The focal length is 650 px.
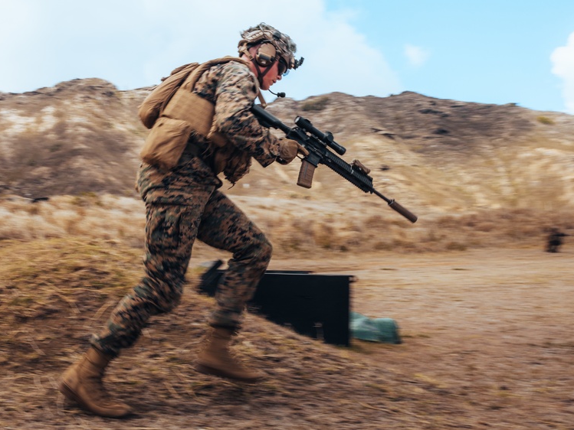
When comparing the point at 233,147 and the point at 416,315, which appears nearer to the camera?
the point at 233,147

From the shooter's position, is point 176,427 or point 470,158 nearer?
point 176,427

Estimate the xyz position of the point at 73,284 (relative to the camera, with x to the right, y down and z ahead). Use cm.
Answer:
(-175, 57, 524)

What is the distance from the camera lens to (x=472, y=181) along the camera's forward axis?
110ft

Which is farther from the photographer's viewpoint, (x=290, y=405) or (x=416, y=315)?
(x=416, y=315)

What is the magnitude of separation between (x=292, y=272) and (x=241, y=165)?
2234 mm

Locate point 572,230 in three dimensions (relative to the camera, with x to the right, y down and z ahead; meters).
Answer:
(7.11, 0.39, 16.53)

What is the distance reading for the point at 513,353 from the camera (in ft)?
17.5

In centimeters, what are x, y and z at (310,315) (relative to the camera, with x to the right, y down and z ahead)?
(20, 84, 542)

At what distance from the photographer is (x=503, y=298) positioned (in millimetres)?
8140

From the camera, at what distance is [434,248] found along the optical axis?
51.2ft

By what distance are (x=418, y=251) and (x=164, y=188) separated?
1266cm

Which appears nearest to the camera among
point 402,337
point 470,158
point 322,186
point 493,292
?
point 402,337

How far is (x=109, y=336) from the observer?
130 inches

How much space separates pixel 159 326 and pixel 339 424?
1.88 meters

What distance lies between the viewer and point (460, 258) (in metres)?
13.8

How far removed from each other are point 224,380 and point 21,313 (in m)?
1.83

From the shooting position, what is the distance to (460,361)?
17.0 feet

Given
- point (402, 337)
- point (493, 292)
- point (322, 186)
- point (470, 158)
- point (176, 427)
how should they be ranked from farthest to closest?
1. point (470, 158)
2. point (322, 186)
3. point (493, 292)
4. point (402, 337)
5. point (176, 427)

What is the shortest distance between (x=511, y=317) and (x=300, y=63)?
13.6 ft

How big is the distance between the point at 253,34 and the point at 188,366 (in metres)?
2.15

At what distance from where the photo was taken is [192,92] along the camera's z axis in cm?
354

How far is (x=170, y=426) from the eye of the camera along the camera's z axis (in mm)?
3238
